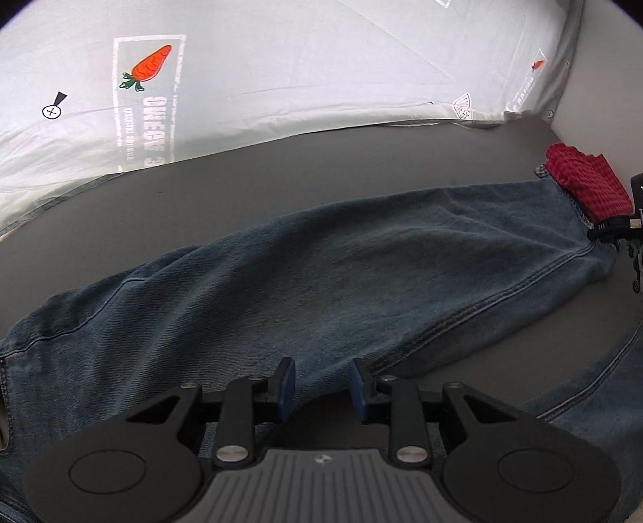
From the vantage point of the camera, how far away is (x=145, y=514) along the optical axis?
33 millimetres

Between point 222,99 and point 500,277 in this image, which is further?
point 222,99

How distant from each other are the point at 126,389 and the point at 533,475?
0.694ft

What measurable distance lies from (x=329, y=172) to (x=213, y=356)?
0.913 feet

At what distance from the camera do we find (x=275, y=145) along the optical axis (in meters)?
0.416

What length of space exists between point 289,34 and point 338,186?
209 mm

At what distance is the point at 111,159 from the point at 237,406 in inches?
15.90

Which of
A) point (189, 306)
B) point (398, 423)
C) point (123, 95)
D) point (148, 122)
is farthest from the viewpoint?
point (148, 122)

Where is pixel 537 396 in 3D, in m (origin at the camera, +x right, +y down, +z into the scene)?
(0.195, 0.115, 0.202)

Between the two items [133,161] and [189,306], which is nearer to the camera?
[189,306]

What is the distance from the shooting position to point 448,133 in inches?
20.79

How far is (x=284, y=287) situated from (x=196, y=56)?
283mm

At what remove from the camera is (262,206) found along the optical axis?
0.326 metres

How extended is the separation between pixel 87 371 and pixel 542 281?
1.452 feet

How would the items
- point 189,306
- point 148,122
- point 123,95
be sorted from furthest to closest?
point 148,122, point 123,95, point 189,306

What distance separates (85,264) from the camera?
255 mm

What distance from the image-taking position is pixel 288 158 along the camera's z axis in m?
0.396

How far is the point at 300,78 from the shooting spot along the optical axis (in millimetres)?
355

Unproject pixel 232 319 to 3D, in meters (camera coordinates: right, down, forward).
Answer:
(-0.060, 0.038, 0.196)

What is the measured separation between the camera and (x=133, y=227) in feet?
0.963

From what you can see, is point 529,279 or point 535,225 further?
point 535,225

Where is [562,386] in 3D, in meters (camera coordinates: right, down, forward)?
(0.235, 0.114, 0.206)

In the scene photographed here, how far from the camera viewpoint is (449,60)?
1.345 ft
